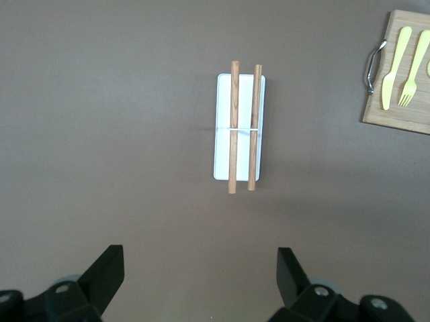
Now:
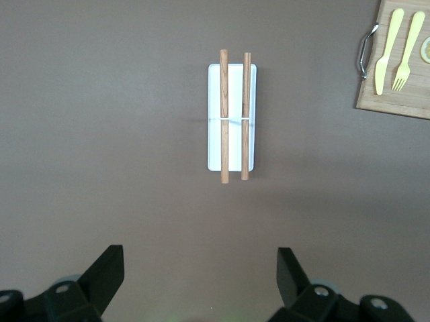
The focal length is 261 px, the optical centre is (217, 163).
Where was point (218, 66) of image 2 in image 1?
[228, 76]
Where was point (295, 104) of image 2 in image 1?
[303, 116]
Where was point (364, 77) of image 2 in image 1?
[371, 92]
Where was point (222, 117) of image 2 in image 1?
[231, 128]
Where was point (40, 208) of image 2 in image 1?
[43, 211]
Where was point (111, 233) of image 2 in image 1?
[113, 239]
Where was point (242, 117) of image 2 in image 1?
[251, 128]
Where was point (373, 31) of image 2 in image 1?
[381, 47]
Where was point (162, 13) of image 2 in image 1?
[173, 22]
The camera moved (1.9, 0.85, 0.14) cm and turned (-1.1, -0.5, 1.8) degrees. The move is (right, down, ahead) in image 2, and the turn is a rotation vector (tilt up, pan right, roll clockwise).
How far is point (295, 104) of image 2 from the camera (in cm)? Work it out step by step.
Same point in image 1: (303, 116)
Lens distortion: small
With the camera's turn undone = (303, 116) rotated by (1.1, 0.5, -1.8) degrees = (304, 108)
Disparity in x = 304 - 295 = 9 px, too small to triangulate
Depth ~ 59.1 cm
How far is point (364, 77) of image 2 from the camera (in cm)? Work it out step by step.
Same point in image 1: (371, 92)
Lens distortion: small
With the camera's turn undone = (371, 92) rotated by (1.1, 0.5, -1.8) degrees = (373, 81)
Disparity in x = 373 - 364 = 9 px, too small to triangulate
Depth ~ 56.5 cm
